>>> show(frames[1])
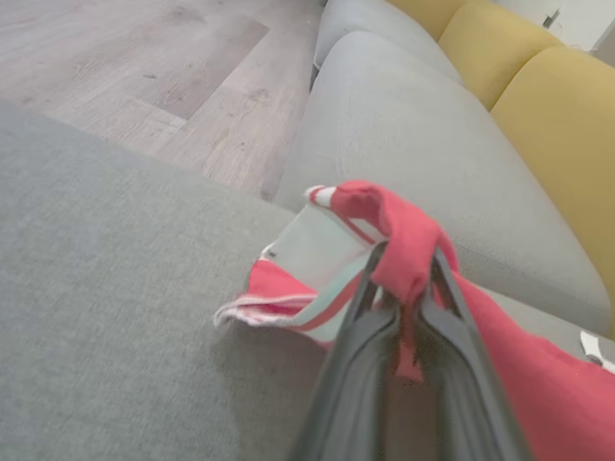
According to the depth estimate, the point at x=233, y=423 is 21.3 centimeters from the camera.
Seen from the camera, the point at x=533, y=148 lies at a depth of 112.8 centimeters.
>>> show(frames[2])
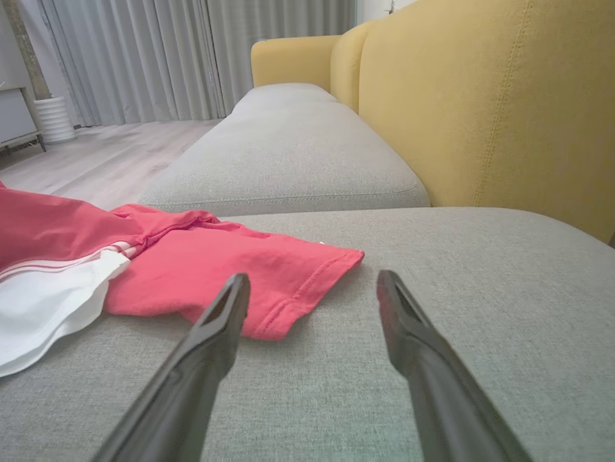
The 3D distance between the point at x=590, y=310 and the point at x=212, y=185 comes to 53.3 centimeters.
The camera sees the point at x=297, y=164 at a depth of 62.1 centimeters.
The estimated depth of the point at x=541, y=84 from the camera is 43.3 centimeters.
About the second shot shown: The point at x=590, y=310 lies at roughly 22.0 centimeters from the camera.
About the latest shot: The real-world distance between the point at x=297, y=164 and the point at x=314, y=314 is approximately 44.5 centimeters.
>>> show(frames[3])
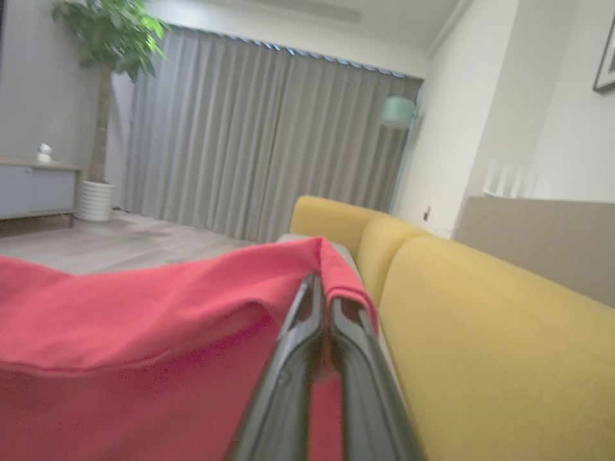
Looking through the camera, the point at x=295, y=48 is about 330.6 centimeters away.
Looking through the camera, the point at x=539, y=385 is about 38.4 centimeters away.
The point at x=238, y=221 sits 359.2 centimeters from the camera.
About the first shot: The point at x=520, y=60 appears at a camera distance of 142.6 centimeters.
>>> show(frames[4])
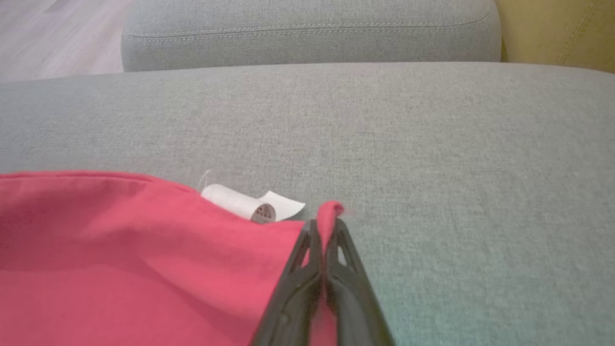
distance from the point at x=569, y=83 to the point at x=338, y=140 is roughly 21.4 centimeters
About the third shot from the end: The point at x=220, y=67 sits 328.3 centimeters from the camera.
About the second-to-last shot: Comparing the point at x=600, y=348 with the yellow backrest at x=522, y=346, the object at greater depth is the yellow backrest at x=522, y=346.
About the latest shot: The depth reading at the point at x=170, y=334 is 13.1 centimeters.
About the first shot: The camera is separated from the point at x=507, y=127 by 131.5 centimeters.
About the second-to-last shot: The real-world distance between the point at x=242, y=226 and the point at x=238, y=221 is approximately 6.0 centimeters.
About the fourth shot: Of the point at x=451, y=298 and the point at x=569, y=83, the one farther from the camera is the point at x=569, y=83.
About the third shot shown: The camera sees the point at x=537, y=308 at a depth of 49.1 centimeters.
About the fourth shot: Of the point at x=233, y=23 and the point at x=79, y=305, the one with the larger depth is the point at x=233, y=23.
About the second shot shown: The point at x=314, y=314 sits 21.8 centimeters from the camera.
